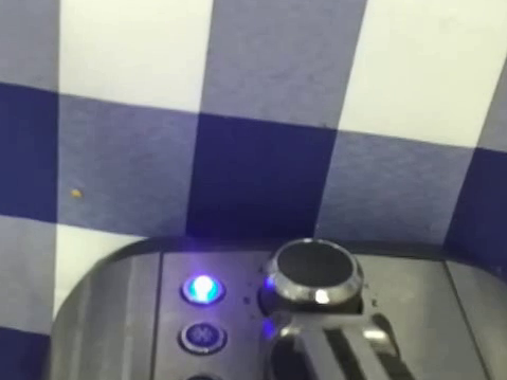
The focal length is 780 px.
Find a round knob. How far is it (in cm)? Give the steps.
Pixel: (315, 278)
Endpoints: (264, 272), (362, 277)
Span in pixels = sqrt((362 - 264)^2 + (277 - 272)^2) = 98 px
Physical span: about 2.4 cm
Distance from the camera = focal length * physical span / span in pixels = 780 * 2.4 / 98 = 19.1 cm
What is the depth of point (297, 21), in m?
0.206
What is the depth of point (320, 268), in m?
0.194
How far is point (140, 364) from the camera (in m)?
0.189
